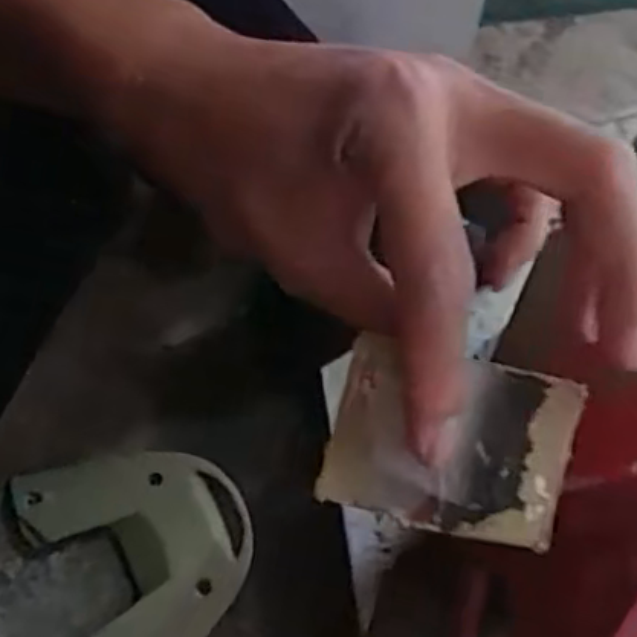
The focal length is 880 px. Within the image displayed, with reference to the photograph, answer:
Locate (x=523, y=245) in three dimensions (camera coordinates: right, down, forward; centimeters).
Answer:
(5.9, -2.1, 25.2)

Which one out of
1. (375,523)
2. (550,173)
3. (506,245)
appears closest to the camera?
(550,173)

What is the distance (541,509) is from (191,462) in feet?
1.946

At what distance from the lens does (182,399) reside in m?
0.796

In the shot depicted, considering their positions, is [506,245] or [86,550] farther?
[86,550]

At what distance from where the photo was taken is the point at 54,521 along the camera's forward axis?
76.0 cm

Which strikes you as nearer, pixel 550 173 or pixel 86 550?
pixel 550 173

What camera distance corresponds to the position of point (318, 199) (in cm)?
22.3

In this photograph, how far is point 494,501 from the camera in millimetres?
225

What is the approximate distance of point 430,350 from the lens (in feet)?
0.676

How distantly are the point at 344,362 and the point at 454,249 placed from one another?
589mm

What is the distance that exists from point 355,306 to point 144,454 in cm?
59.3

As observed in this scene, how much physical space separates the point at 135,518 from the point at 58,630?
10.7 centimetres

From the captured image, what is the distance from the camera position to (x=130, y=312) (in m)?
0.792

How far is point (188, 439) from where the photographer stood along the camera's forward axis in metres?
0.795

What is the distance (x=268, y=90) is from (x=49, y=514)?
628mm

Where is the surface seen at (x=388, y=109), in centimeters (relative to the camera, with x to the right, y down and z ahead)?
(1.6, -4.8, 20.0)

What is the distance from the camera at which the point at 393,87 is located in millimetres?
201

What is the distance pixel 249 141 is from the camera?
0.226 meters

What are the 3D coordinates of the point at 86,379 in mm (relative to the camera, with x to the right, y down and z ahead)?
(-209, 55, 797)

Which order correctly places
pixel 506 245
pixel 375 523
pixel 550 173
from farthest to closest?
pixel 375 523 > pixel 506 245 > pixel 550 173

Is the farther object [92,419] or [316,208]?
[92,419]

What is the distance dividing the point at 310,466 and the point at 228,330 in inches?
5.53
